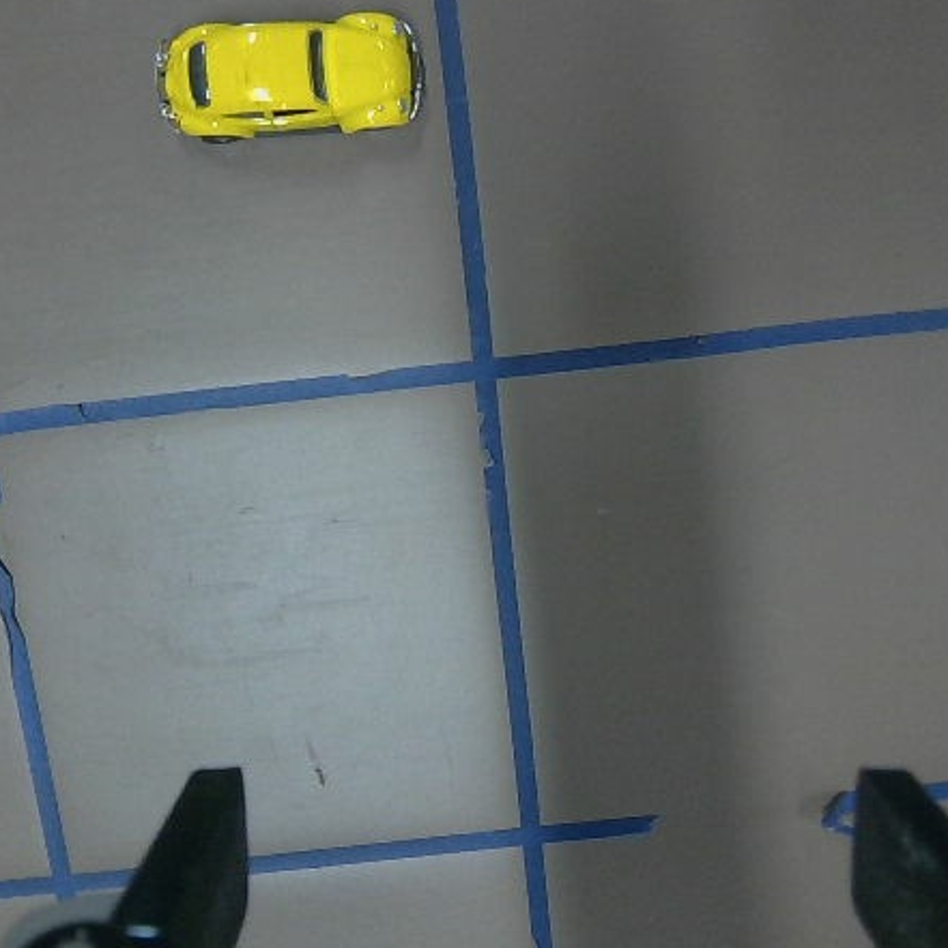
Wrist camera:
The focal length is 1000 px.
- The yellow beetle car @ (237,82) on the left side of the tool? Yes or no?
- Yes.
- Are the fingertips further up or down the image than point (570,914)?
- Up.
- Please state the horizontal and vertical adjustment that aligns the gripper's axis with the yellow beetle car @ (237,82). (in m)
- 0.110 metres to the left and 0.175 metres up.
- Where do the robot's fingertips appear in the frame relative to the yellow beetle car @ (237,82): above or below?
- Below.
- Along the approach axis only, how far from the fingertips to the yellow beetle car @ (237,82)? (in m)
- Around 0.276 metres.
